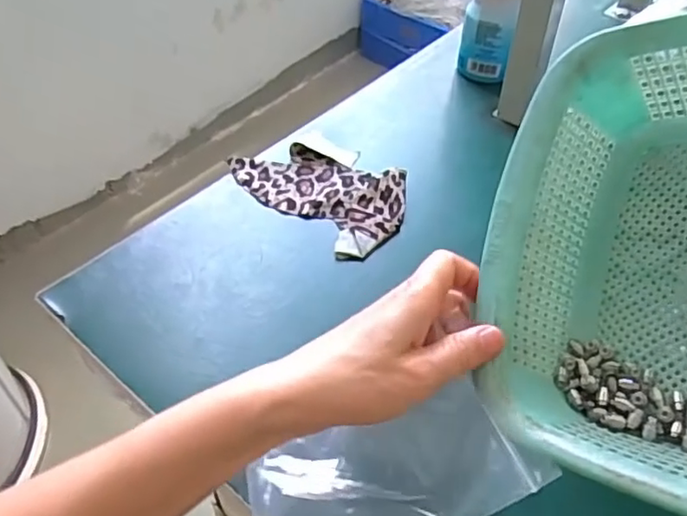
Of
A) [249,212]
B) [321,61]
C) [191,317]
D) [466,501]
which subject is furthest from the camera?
[321,61]

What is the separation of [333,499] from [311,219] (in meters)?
0.26

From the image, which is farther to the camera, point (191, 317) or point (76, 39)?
point (76, 39)

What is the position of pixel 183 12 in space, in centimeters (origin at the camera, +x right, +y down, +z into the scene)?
(-42.6, -65.1, 159.2)

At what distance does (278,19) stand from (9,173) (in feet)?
2.86

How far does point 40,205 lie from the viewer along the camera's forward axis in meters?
1.50

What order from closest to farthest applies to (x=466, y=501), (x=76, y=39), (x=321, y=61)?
(x=466, y=501), (x=76, y=39), (x=321, y=61)

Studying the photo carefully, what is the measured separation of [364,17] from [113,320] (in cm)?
181.1

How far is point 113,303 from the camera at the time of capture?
1.462 ft

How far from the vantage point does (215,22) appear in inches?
64.38

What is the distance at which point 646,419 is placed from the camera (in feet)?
1.00

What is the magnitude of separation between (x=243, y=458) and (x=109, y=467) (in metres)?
0.06

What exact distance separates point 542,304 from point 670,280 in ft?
0.23

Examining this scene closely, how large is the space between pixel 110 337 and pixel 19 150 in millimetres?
1217

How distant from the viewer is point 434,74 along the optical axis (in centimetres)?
67.9

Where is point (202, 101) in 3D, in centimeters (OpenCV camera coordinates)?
(-40.8, -45.1, 173.8)

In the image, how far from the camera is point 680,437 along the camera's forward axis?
0.30m

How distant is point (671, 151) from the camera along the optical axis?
345 millimetres

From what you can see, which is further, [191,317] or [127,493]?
[191,317]

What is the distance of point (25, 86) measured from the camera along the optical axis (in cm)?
140.7

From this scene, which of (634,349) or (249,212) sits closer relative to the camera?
(634,349)

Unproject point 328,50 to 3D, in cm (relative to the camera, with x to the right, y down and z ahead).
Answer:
(-4.9, -69.2, 201.0)

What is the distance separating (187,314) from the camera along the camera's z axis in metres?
0.44
